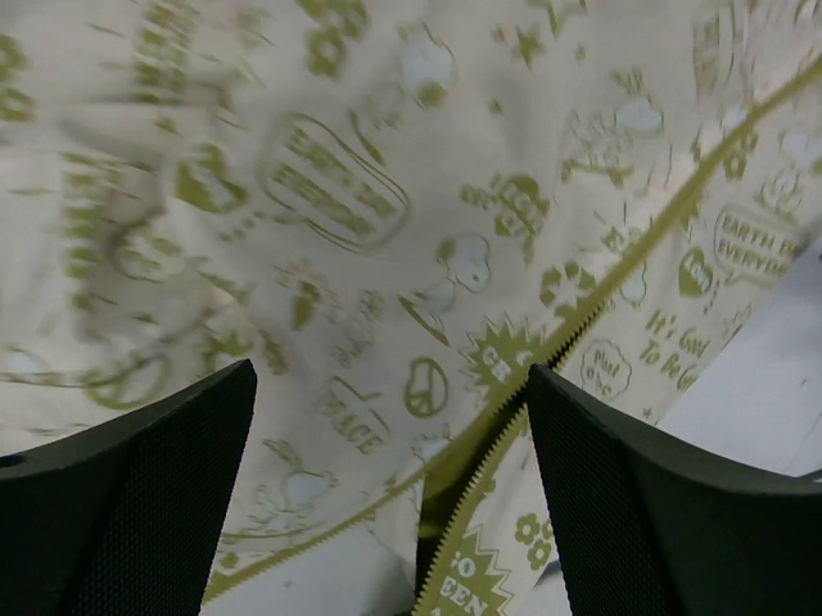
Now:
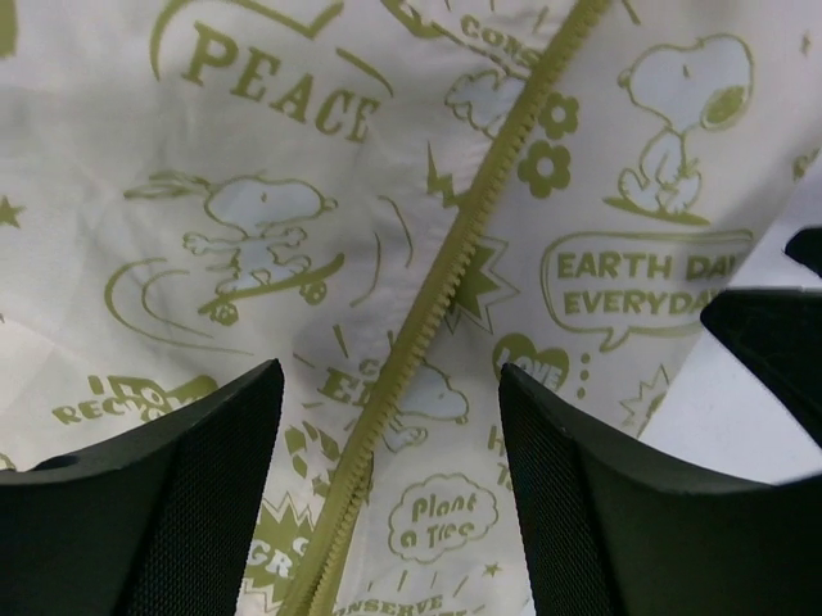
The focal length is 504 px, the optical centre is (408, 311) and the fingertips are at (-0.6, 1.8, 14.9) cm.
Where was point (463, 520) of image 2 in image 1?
[606, 382]
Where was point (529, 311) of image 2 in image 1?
[706, 239]
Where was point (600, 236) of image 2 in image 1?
[745, 212]
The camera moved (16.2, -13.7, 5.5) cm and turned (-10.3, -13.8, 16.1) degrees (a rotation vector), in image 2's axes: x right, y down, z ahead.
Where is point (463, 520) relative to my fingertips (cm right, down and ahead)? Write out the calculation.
Same point in image 1: (606, 382)
Lens distortion: small
With the camera's turn undone = (606, 382) rotated by (10.3, 13.8, -16.1) degrees = (764, 211)
Parallax in y = 211 - 520 = -309 px
Pixels from centre = 211 - 311 = -100 px
Depth = (focal length * move down - pixels from centre * move ahead) / parallax = (504 * (-13.7) - (-100) * 5.5) / (-309) = (-6904.8 - (-550)) / (-309) = -6354.8 / (-309) = 20.6 cm
Right of the camera = (x - centre x) * depth / focal length = (463 - 408) * 20.6 / 504 = 2.2 cm
Down from the camera = (y - centre y) * depth / focal length = (520 - 311) * 20.6 / 504 = 8.5 cm
From the fingertips = (right, down, depth) - fingertips = (2.2, 8.5, 20.6) - (-0.6, 1.8, 14.9) = (2.8, 6.7, 5.7) cm
Between the fingers? no
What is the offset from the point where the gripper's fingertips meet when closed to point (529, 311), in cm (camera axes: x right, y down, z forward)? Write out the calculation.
Same point in image 1: (706, 239)
Lens distortion: small
With the camera's turn undone = (706, 239) rotated by (10.3, 13.8, -16.1) degrees = (871, -6)
Parallax in x = 871 - 529 = 342 px
Pixels from centre = 871 - 408 = 463 px
Depth = (focal length * move right - pixels from centre * move ahead) / parallax = (504 * 16.2 - 463 * 5.5) / 342 = (8164.8 - 2546.5) / 342 = 5618.3 / 342 = 16.4 cm
Right of the camera = (x - centre x) * depth / focal length = (529 - 408) * 16.4 / 504 = 3.9 cm
Down from the camera = (y - centre y) * depth / focal length = (311 - 311) * 16.4 / 504 = 0.0 cm
From the fingertips = (right, down, depth) - fingertips = (3.9, 0.0, 16.4) - (-0.6, 1.8, 14.9) = (4.5, -1.8, 1.5) cm
Between the fingers? no
